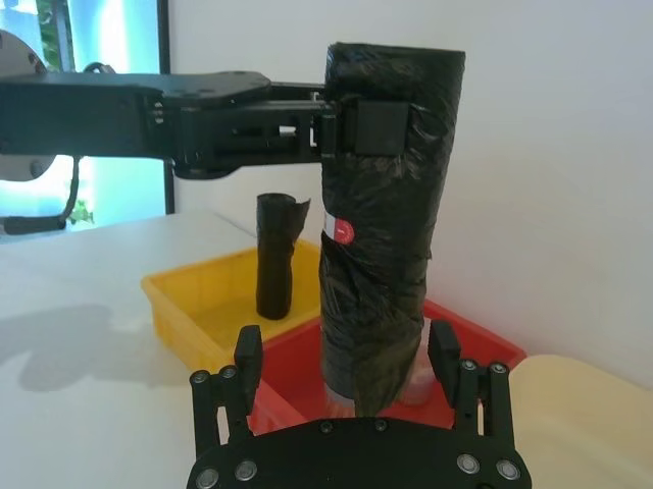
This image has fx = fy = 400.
distance camera the point at (543, 409)
Give it in cm.
It's 40 centimetres away.
At what distance from the camera does the point at (557, 145) appear, in cm?
Depth: 38 centimetres.
Give me the depth of the point at (391, 256). Give it in cm.
The depth is 17 centimetres.
Estimate the distance between the camera and the point at (207, 235). Give it in cm.
70 centimetres or so.
How far is the point at (359, 136) from me, looking through this camera, in cm?
About 15 centimetres.
Estimate depth: the point at (131, 234). Give it in cm.
Around 68 centimetres.
distance the point at (359, 136) and the point at (207, 235)
Give it in cm.
I get 60 centimetres.
Compute the depth of the point at (464, 295) in camera coordinates. Give it in cm.
It's about 49 centimetres away.
